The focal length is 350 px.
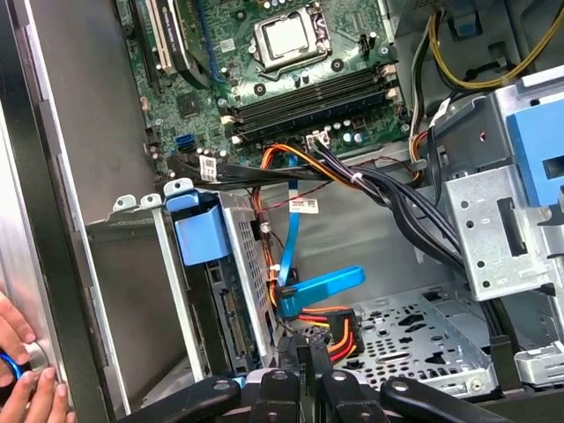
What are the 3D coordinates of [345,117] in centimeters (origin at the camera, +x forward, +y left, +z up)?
(31.7, -5.9, 9.0)

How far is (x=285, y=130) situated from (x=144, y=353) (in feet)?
0.713

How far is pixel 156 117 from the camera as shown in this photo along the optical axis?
34.5 centimetres

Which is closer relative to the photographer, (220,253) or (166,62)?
(220,253)

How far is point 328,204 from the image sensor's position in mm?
342

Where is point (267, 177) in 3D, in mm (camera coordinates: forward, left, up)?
(272, 10, 30)

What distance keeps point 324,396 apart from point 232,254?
0.114 meters

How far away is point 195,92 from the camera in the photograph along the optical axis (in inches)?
13.38

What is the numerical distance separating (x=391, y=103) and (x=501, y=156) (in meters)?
0.155

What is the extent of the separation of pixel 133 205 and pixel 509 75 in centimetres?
27.8

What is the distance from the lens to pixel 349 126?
31.8 cm

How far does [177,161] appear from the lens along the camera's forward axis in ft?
0.933

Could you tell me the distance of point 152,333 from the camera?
26.8 centimetres

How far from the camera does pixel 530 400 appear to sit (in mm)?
156

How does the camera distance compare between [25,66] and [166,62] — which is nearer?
[25,66]

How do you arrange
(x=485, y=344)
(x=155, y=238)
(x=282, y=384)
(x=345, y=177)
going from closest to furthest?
(x=282, y=384), (x=485, y=344), (x=345, y=177), (x=155, y=238)

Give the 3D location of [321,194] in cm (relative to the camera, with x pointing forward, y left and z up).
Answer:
(34.2, -3.9, 2.2)

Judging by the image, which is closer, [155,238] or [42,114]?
[42,114]

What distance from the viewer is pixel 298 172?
10.90 inches

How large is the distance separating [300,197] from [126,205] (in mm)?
138

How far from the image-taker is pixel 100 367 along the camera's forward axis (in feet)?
0.616

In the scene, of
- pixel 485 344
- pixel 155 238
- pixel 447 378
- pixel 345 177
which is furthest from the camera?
pixel 155 238

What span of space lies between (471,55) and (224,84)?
22.9cm
